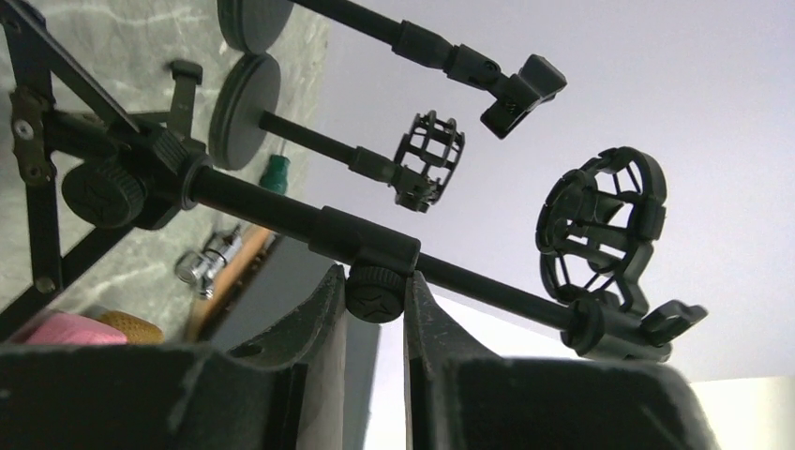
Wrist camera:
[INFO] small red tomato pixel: not in this picture
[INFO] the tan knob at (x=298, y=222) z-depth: not visible
[INFO] small knob (x, y): (x=375, y=292)
